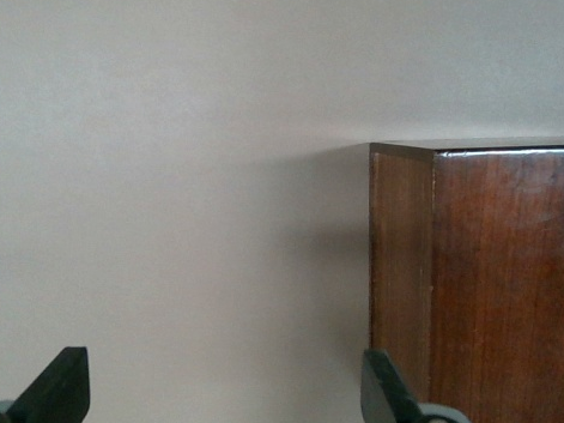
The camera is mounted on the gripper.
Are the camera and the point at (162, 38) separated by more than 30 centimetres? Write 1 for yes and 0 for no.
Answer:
1
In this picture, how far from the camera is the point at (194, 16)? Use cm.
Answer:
54.2
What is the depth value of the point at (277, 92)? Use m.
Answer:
0.564
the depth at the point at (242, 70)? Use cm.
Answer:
55.7
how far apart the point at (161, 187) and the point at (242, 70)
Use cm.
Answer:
17.7
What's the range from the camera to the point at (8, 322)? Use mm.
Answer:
597
